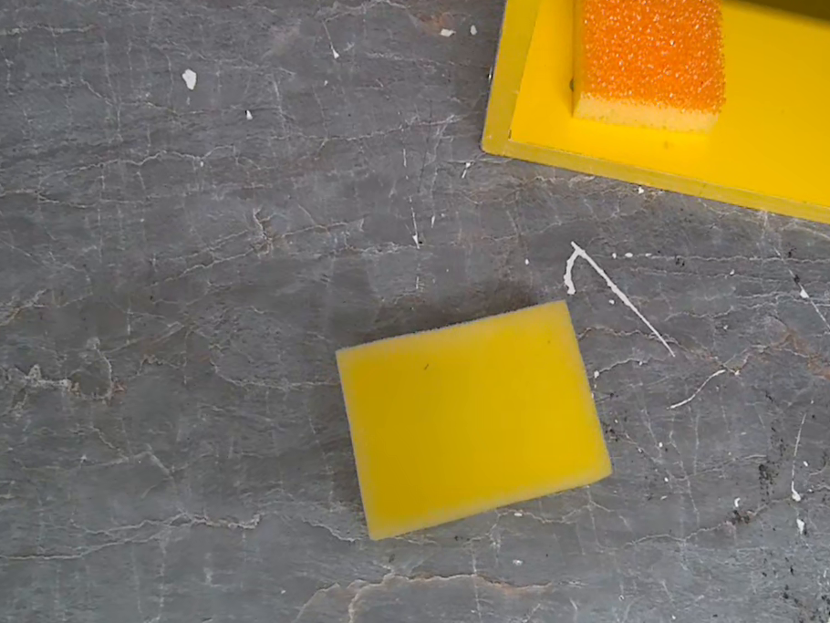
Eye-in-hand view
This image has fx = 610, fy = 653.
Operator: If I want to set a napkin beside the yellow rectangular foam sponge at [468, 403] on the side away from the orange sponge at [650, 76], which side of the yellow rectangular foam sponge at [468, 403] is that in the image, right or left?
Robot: left
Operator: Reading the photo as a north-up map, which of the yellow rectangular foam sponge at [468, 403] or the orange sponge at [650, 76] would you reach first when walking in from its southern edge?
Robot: the yellow rectangular foam sponge
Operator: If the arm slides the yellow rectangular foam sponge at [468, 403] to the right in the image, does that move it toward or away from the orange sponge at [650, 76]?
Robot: toward
